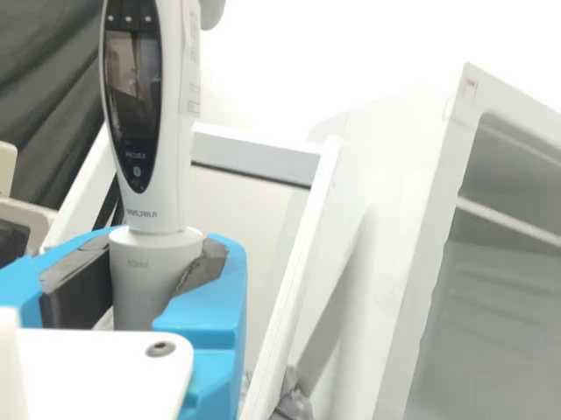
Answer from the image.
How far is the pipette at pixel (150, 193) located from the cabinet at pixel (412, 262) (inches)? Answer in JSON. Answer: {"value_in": 11.4}
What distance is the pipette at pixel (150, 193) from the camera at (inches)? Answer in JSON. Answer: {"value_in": 4.3}
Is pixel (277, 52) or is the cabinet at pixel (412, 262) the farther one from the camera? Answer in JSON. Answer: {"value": "pixel (277, 52)"}
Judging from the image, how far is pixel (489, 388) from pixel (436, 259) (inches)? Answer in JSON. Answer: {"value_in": 13.3}
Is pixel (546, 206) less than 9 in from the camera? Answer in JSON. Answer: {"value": false}
